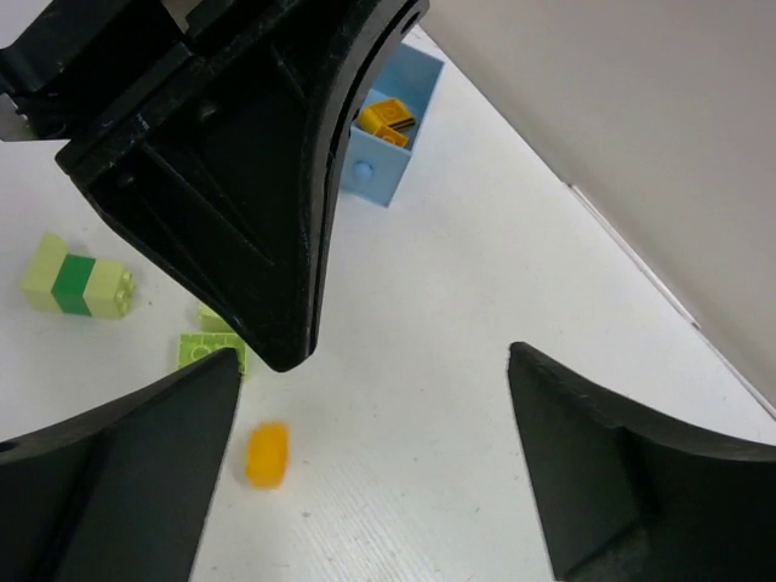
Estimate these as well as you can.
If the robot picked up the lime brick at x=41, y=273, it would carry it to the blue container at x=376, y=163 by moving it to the right in the frame.
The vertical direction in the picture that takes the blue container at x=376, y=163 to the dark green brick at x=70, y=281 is down.
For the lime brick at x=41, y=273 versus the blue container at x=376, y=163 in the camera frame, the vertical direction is down.
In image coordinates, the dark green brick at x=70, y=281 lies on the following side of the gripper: left.
